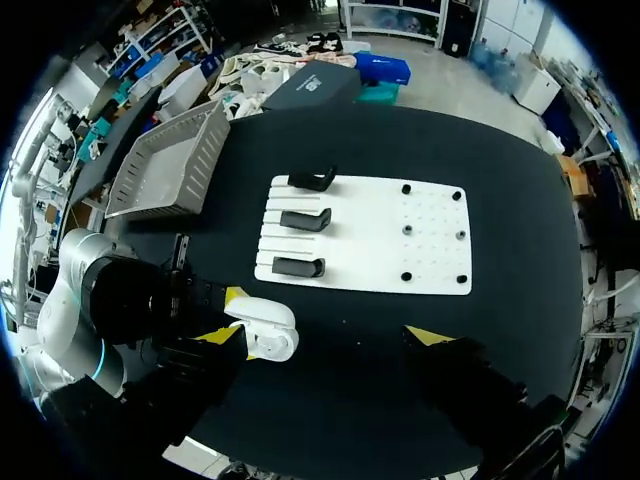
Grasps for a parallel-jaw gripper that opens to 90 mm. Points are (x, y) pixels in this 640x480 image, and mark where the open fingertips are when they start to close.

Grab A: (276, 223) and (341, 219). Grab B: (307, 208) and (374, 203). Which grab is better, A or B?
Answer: A

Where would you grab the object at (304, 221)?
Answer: [[306, 239], [309, 209]]

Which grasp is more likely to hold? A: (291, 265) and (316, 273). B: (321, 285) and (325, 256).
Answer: B

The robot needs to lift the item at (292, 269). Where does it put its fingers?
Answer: [[300, 286], [303, 253]]

